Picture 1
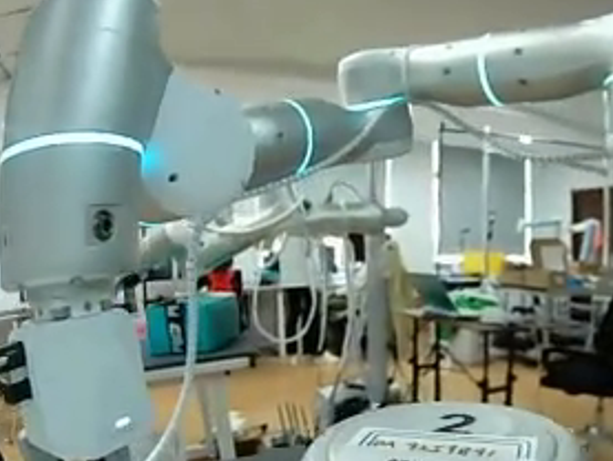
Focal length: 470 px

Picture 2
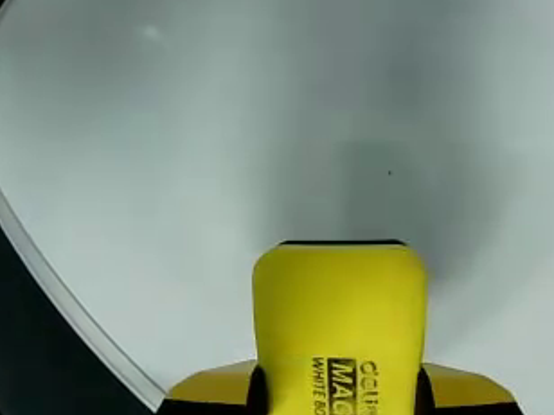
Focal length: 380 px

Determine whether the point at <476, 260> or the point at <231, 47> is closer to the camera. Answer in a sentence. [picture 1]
Of the point at <476, 260> and the point at <231, 47>, the lower depth value goes to the point at <231, 47>.
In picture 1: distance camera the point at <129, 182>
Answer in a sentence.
Looking through the camera, the point at <129, 182> is about 0.27 m away.
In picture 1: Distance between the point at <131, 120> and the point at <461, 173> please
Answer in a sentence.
distance from the point at <131, 120> to the point at <461, 173> is roughly 5.11 m
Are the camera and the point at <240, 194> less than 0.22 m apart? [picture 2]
Yep
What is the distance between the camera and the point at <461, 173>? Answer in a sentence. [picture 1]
The distance from the camera to the point at <461, 173> comes out to 5.02 m.
